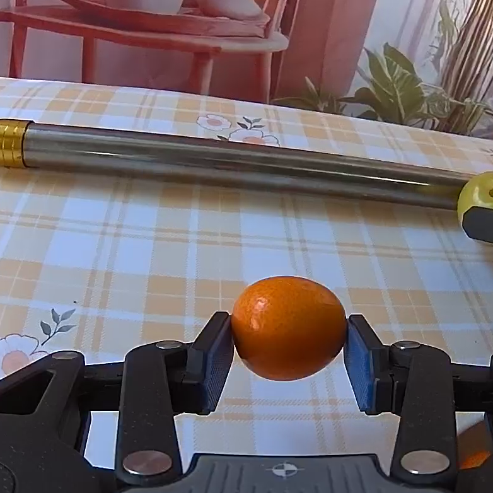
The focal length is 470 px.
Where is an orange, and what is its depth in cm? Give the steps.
Position in the image: (289, 324)
Endpoints: (288, 276), (288, 379)
Span in pixels = 379 - 276 = 103 px
Real span ≈ 3.2 cm
Distance = focal length · real span / span in pixels = 470 · 3.2 / 103 = 14.6 cm
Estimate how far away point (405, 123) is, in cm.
75.3
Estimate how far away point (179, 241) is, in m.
0.255
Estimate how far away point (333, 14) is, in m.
0.646
